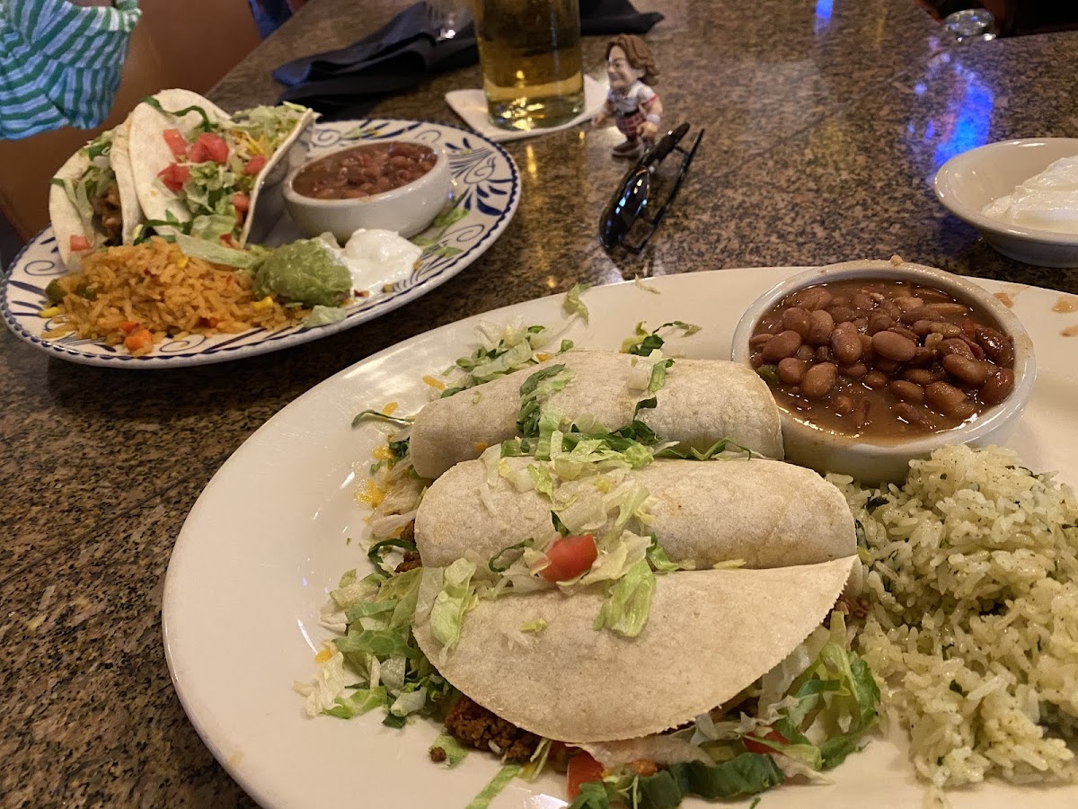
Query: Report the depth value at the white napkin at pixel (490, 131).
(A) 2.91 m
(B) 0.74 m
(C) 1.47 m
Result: (B)
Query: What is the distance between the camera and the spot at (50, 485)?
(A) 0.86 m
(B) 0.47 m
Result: (B)
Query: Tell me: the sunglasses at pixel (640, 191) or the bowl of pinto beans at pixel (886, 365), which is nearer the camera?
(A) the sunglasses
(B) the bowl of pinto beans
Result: (B)
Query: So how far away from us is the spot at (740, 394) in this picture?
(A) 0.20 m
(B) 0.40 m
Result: (B)
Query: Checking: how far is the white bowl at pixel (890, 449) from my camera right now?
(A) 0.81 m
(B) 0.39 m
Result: (B)
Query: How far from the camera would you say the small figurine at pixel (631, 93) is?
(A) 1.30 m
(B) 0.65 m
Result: (B)
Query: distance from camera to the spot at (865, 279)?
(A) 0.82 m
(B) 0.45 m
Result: (B)
